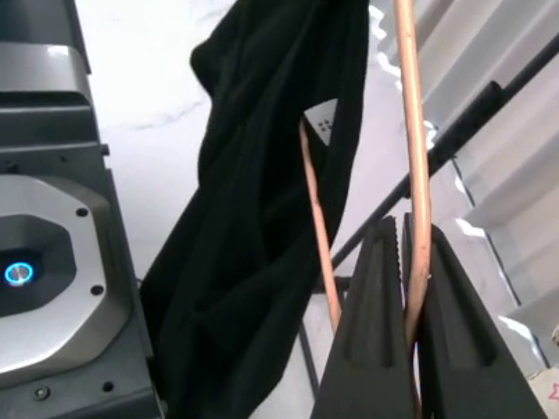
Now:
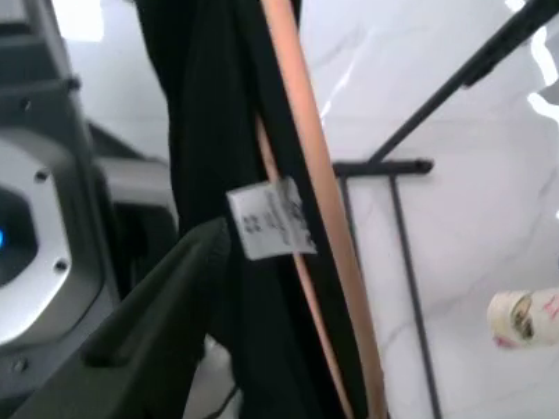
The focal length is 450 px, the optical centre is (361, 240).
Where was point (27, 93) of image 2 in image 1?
[67, 151]
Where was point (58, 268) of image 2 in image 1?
[94, 292]
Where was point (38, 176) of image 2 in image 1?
[78, 213]
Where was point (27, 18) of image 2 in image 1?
[80, 91]
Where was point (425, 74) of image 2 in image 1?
[363, 202]
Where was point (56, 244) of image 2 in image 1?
[92, 272]
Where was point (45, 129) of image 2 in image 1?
[81, 180]
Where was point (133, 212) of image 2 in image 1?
hidden
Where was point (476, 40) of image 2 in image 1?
[403, 175]
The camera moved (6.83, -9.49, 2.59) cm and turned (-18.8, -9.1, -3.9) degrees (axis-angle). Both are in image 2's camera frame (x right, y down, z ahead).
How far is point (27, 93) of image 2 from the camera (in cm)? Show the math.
In image 1: (67, 151)
Lens distortion: too large to triangulate
Depth by eye ~ 31.2 cm
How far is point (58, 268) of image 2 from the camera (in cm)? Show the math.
In image 1: (94, 292)
Lens distortion: small
Corrected for the turn = (94, 292) rotated by (18.8, 9.1, 3.9) degrees = (181, 129)
Shift in y = 129 - 268 = -139 px
Pixels from centre = 129 - 240 = -111 px
Depth = (focal length * move down - pixels from centre * move ahead) / shift = (450 * (-9.49) - (-111) * 2.59) / (-139) = (-4270.5 - (-287.49)) / (-139) = -3983.01 / (-139) = 28.7 cm
